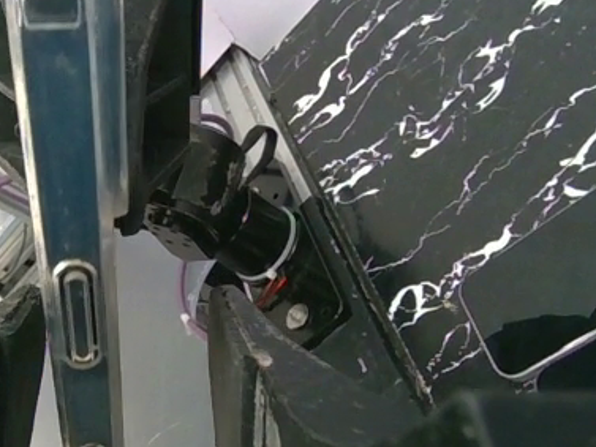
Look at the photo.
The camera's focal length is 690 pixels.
What's the extra depth of the point at (364, 330) beyond the point at (549, 316)?
[A] 8.9 cm
[B] 28.7 cm
[C] 16.0 cm
Answer: A
How far into the scene is the phone at (70, 179), counting from the camera?
[A] 3.9 cm
[B] 8.3 cm
Answer: B
Tell me which of the point at (373, 146) and the point at (288, 43) is more distant from the lens.
[A] the point at (288, 43)
[B] the point at (373, 146)
Answer: A
